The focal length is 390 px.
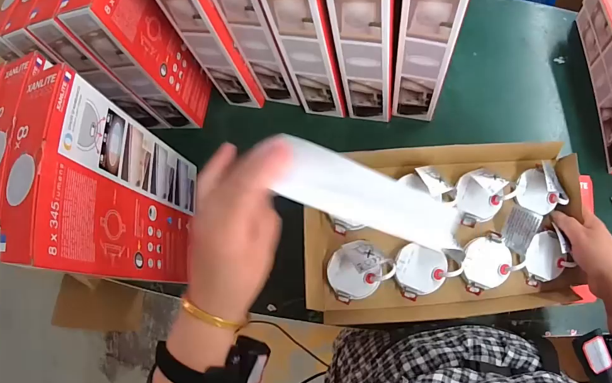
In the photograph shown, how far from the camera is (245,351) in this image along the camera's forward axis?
33.7 centimetres

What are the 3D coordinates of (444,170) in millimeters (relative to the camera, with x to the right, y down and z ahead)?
(167, -26, 445)

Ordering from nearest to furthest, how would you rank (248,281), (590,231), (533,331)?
(248,281)
(590,231)
(533,331)

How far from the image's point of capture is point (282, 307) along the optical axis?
533mm

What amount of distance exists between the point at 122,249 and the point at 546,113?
2.053 feet

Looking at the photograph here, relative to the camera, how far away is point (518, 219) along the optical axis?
1.300ft

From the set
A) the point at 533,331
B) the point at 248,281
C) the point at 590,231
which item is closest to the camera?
the point at 248,281

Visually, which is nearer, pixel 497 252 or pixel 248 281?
pixel 248 281

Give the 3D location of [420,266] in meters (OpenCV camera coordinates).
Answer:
(0.127, 0.085, 0.418)

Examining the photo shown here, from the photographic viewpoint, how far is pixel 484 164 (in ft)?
1.45

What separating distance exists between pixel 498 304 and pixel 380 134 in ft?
0.99

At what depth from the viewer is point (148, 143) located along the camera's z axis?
0.46 meters

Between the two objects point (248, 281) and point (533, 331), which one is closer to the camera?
point (248, 281)

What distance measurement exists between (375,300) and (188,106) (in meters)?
0.39

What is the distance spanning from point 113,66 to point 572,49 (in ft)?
2.42

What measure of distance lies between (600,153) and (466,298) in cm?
34.7

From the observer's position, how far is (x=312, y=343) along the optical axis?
1243 millimetres

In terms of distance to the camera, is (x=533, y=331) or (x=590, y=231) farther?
(x=533, y=331)

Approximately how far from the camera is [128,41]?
1.316 feet

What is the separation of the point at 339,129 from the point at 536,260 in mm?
347

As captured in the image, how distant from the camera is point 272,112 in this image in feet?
2.01

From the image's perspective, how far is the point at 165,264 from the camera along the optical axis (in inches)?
18.83

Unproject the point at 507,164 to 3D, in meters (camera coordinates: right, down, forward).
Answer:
(0.251, -0.034, 0.437)
